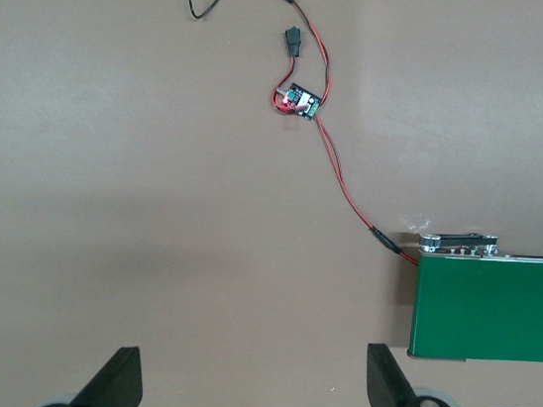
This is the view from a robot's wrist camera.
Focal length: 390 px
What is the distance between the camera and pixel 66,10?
54.7cm

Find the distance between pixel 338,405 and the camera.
62.9cm

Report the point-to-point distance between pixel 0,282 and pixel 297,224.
47.6cm

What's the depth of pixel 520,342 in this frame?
53.0cm

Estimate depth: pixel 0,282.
60.7cm

